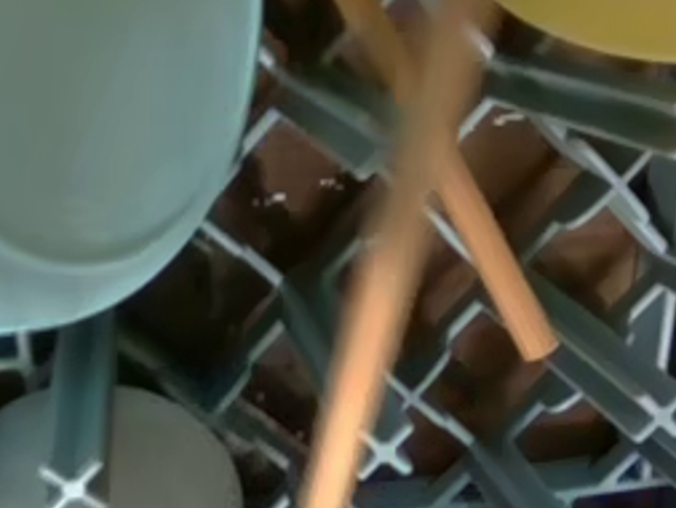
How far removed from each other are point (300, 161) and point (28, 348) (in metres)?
0.08

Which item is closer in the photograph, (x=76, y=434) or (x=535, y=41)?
(x=76, y=434)

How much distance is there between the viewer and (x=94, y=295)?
0.410 ft

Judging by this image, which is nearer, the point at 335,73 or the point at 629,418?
the point at 629,418

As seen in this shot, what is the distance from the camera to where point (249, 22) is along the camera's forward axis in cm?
15.0

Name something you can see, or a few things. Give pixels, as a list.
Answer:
- chopsticks (378, 330)

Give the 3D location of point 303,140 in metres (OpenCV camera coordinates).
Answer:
(-0.009, -0.028, 0.219)

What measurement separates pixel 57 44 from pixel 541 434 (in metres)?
0.20

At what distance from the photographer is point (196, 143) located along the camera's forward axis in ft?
0.46

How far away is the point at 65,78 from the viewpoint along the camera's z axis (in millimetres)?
113

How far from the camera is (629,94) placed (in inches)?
6.36

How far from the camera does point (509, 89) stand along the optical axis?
0.20m

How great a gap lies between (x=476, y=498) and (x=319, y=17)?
144mm

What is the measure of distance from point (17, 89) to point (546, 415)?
19.9 centimetres

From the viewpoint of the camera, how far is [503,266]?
0.15m

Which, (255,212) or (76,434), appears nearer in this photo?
(76,434)

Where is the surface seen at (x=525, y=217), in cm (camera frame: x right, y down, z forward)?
(5.1, -0.9, 24.1)

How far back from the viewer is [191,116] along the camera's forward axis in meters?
0.14
